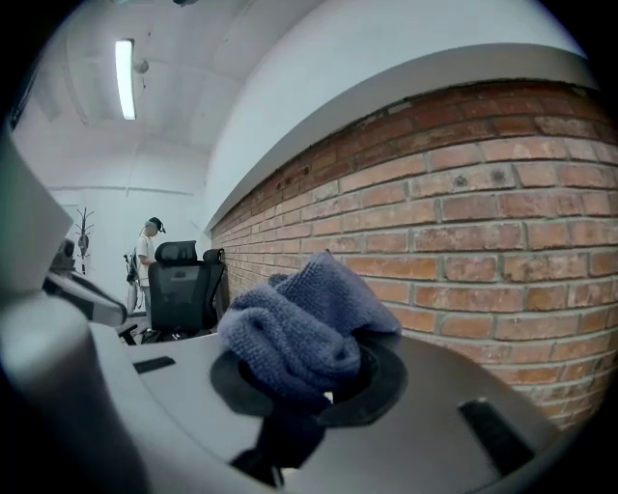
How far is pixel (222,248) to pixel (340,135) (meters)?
Looks like 1.558 m.
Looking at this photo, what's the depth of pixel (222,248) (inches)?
57.6 in or so.
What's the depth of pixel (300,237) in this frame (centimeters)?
It's about 54.9 cm away.
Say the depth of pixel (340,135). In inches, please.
Roughly 16.3 in from the viewpoint.
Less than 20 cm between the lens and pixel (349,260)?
nope
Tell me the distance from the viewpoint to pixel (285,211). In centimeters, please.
It's roughly 62.5 cm from the lens.
